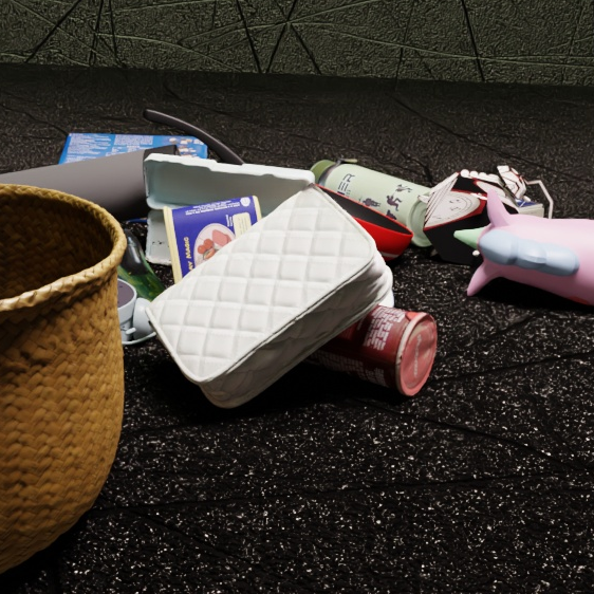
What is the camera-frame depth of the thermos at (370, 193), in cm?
133.0
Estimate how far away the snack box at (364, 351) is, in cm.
85.0
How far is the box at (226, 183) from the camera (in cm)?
109.6
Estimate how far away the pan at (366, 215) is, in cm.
117.2
